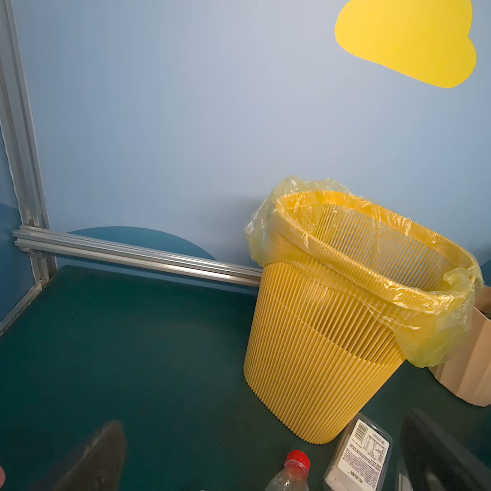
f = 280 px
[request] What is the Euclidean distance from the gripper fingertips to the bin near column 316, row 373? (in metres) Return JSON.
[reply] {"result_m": 0.29}
